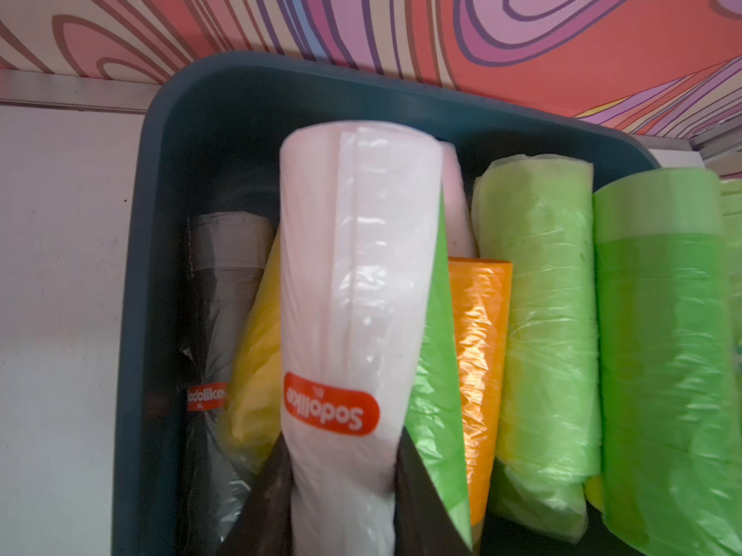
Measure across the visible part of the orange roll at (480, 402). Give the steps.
Actual size ~ 12.2 cm
Opposite edges: (480, 260), (480, 524)
Size in the image = 524 - 260 = 264 px
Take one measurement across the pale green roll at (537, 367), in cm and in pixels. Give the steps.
Actual size ~ 19.3 cm
Opposite edges: (531, 157), (542, 532)
Size in the image = sqrt((542 - 531)**2 + (532 - 157)**2) = 375 px
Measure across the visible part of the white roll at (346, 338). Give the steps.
Actual size ~ 3.6 cm
Opposite edges: (281, 338), (421, 338)
Size in the image = 421 - 281 = 140 px
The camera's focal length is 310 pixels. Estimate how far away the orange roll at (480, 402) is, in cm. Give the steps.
Depth = focal length * actual size / size in the image = 310 * 12.2 / 264 = 14.3 cm
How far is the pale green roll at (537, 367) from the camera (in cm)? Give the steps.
Depth = focal length * actual size / size in the image = 310 * 19.3 / 375 = 16.0 cm
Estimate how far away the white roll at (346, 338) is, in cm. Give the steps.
Depth = focal length * actual size / size in the image = 310 * 3.6 / 140 = 8.0 cm
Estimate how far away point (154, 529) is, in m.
0.106
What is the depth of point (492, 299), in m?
0.141
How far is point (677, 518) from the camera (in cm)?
12.1
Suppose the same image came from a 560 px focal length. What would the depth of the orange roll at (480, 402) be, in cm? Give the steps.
Depth = focal length * actual size / size in the image = 560 * 12.2 / 264 = 25.9 cm
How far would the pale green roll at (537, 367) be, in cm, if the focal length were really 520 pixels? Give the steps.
Depth = focal length * actual size / size in the image = 520 * 19.3 / 375 = 26.8 cm
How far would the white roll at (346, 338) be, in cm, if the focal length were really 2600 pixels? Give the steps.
Depth = focal length * actual size / size in the image = 2600 * 3.6 / 140 = 66.9 cm
